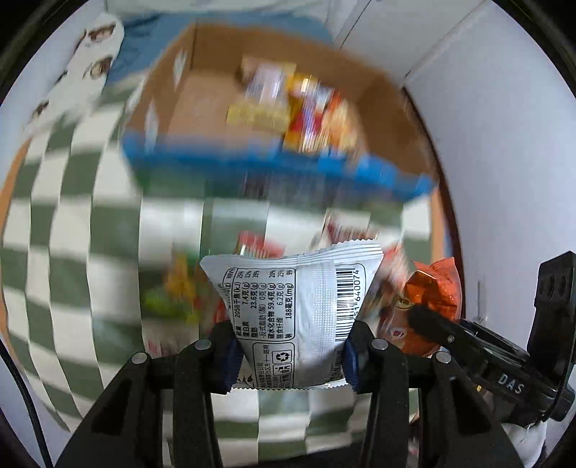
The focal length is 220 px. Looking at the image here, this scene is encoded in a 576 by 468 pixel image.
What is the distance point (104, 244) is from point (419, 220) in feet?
1.636

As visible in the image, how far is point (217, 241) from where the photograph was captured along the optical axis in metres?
0.257

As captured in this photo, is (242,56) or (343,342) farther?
(242,56)

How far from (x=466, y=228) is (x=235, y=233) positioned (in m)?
1.790

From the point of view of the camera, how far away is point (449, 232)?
1438 millimetres

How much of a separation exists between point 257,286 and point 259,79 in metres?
0.366

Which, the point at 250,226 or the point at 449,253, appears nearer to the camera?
the point at 250,226

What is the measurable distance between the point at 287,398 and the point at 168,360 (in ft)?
0.834

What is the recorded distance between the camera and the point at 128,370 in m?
0.054

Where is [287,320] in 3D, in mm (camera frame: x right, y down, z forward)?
(0, 31, 84)

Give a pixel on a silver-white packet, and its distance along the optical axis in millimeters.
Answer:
[293, 313], 84 millimeters

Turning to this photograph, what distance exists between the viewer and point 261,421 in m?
0.236

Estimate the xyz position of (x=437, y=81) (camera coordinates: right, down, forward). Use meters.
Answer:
(1.251, -1.323, 1.160)

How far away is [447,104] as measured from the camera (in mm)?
1176

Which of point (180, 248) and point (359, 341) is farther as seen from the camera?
point (180, 248)

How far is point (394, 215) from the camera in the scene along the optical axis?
0.339 metres

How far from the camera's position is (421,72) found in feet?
4.158

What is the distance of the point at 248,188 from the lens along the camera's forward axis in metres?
0.265
